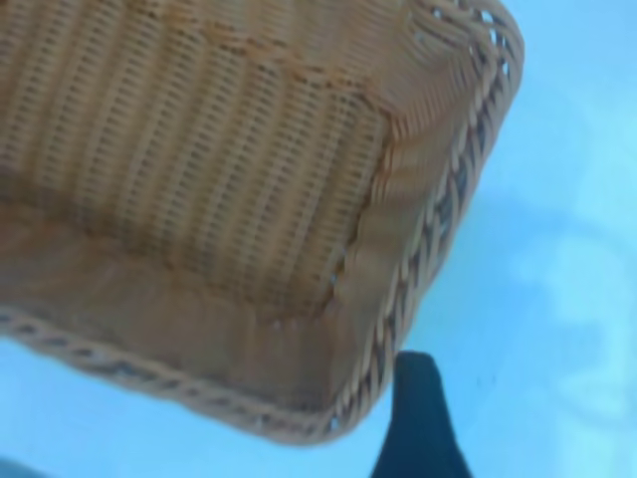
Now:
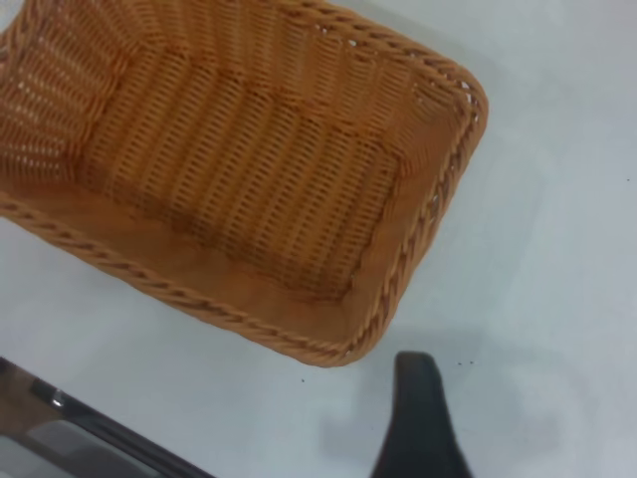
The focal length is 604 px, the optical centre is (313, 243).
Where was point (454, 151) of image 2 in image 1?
[474, 123]
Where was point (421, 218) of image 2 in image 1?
[427, 227]
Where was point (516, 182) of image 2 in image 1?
[546, 138]
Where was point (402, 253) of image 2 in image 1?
[401, 281]
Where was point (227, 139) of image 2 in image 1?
[147, 103]
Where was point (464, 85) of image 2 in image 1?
[485, 16]
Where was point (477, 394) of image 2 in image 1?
[501, 422]
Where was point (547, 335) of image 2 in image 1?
[591, 340]
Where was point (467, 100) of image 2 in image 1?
[490, 39]
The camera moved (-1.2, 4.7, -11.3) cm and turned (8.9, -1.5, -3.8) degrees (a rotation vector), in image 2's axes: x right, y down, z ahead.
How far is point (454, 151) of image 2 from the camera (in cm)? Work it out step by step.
Same point in image 1: (474, 123)
Lens distortion: small
With the camera's turn undone = (474, 123) rotated by (-8.9, 1.5, 3.8) degrees = (493, 229)
Disparity in y = 229 − 151 = 78 px
Pixels from centre = 229 − 243 = -14 px
Depth = (focal length × move down − pixels from centre × move ahead) ÷ disparity = (604 × 4.7 − (-14) × (-11.3)) ÷ 78 = (2838.8 − 158.2) ÷ 78 = 2680.6 ÷ 78 = 34.4 cm
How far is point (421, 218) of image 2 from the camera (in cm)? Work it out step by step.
Same point in image 1: (427, 227)
Lens distortion: small
With the camera's turn undone = (427, 227) rotated by (-8.9, 1.5, 3.8) degrees = (442, 330)
Disparity in y = 330 − 218 = 112 px
Pixels from centre = 330 − 243 = 87 px
Depth = (focal length × move down − pixels from centre × move ahead) ÷ disparity = (604 × 4.7 − 87 × (-11.3)) ÷ 112 = (2838.8 − (-983.1)) ÷ 112 = 3821.9 ÷ 112 = 34.1 cm
